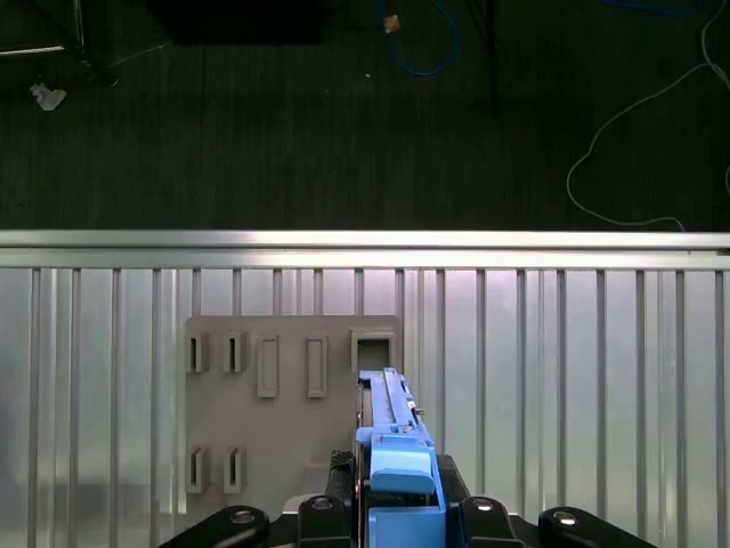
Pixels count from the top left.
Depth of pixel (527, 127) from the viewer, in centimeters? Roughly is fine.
I'd estimate 128 cm.

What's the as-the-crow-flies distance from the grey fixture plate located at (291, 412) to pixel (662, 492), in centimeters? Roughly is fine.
roughly 37 cm

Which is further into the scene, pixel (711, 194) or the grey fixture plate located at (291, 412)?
Pixel (711, 194), it's more distant.

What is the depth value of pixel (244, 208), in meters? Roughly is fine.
Roughly 1.27 m from the viewpoint.

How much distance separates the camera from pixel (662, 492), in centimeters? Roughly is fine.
44 cm, roughly.

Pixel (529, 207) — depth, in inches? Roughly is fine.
It's about 50 in away.

